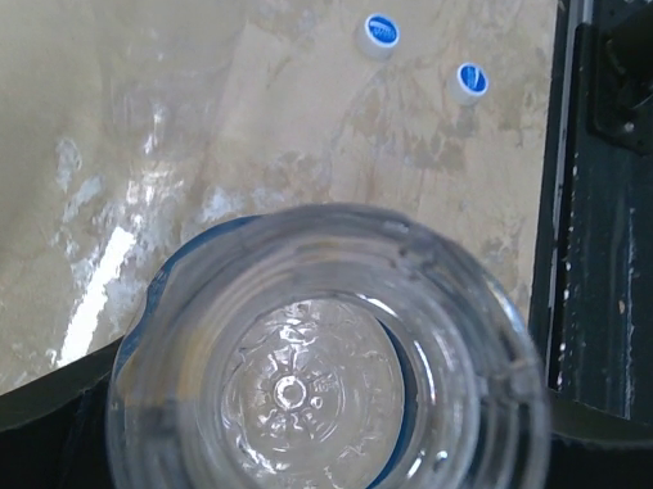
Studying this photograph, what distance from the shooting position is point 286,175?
330 mm

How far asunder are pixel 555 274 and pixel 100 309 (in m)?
0.327

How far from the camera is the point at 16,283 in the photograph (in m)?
0.257

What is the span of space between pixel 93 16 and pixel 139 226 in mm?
140

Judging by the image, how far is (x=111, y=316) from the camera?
26.9 cm

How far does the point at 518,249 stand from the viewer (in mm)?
387

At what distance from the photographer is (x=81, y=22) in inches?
12.02

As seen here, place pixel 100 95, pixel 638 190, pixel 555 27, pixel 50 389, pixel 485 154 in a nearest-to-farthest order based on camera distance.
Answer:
pixel 50 389 < pixel 100 95 < pixel 485 154 < pixel 638 190 < pixel 555 27

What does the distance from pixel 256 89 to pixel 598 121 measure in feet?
1.025

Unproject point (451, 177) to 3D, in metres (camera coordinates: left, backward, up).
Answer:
(-0.095, -0.381, 0.051)

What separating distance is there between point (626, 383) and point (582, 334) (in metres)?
0.050

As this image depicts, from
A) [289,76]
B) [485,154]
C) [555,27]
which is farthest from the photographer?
[555,27]

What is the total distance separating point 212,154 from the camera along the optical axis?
1.033ft

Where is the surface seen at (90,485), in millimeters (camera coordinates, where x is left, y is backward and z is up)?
(40, -84, -41)

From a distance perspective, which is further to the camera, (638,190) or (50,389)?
(638,190)

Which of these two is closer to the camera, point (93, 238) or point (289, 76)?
point (93, 238)

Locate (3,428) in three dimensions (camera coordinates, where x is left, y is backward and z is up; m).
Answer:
(0.042, -0.065, -0.024)

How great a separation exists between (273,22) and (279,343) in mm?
323

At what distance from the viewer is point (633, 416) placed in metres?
0.374

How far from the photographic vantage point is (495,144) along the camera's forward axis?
40.7cm

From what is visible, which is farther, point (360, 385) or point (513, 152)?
point (513, 152)

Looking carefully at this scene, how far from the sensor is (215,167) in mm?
313

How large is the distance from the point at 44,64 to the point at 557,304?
388mm
